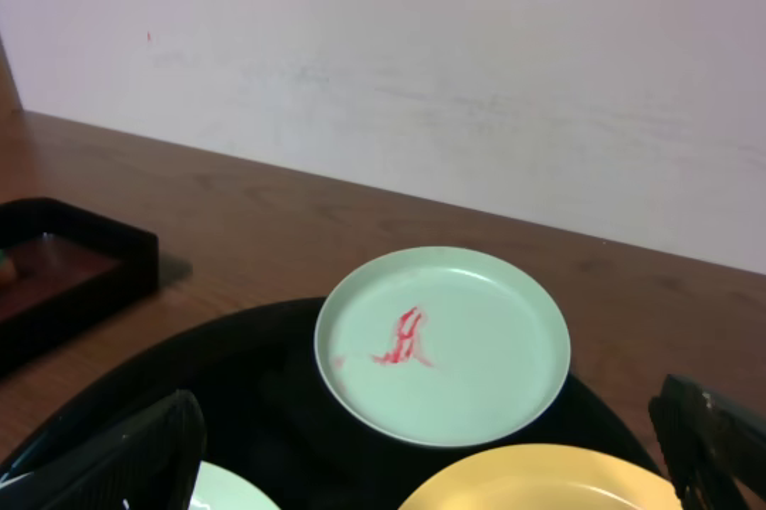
(1) I want the one farther from the camera, the black tray located at (288, 439) or the pale plate located at (443, 346). Answer in a sentence.
Solution: The pale plate is deeper.
(2) Wider than 80 millimetres? I mean the pale plate located at (443, 346).
Solution: yes
